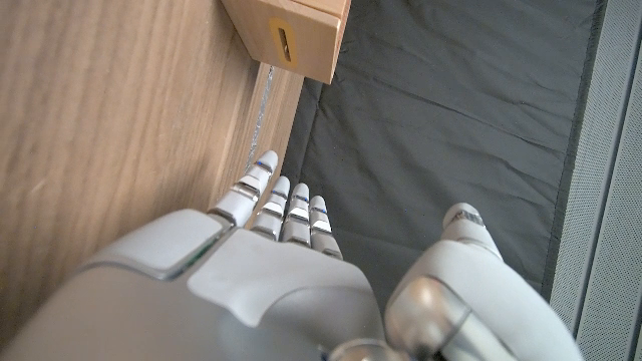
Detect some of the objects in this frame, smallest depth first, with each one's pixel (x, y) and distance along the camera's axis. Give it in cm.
wooden box: [304, 37], 17.2 cm
black fabric sheet: [428, 107], 62.8 cm

